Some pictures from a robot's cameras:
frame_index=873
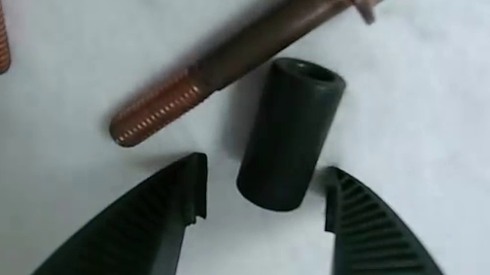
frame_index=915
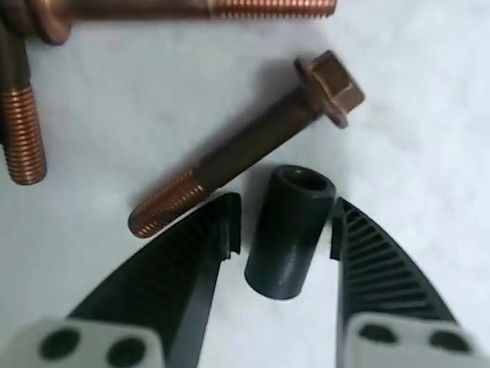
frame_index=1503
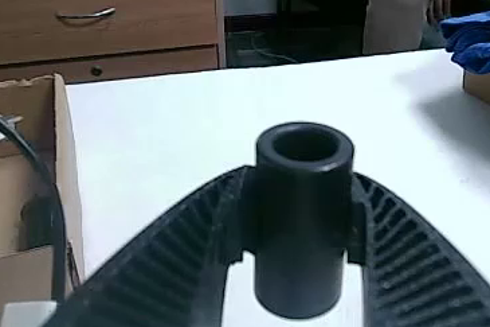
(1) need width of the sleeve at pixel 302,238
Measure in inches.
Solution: A grasp on the sleeve at pixel 302,238 requires a jaw opening of about 0.8 inches.
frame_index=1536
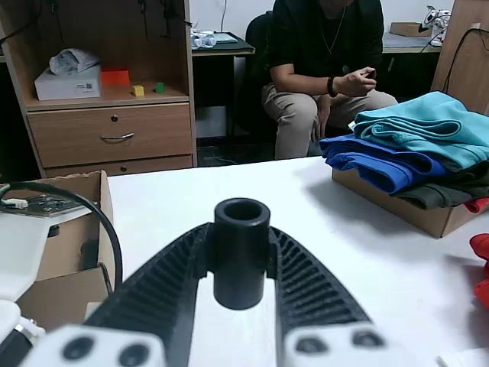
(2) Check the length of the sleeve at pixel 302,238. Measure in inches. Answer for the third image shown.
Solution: A ruler laid along the sleeve at pixel 302,238 would read about 1.7 inches.
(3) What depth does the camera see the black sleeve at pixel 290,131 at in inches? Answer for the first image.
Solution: The picture puts the black sleeve at pixel 290,131 at a depth of 4.6 inches.
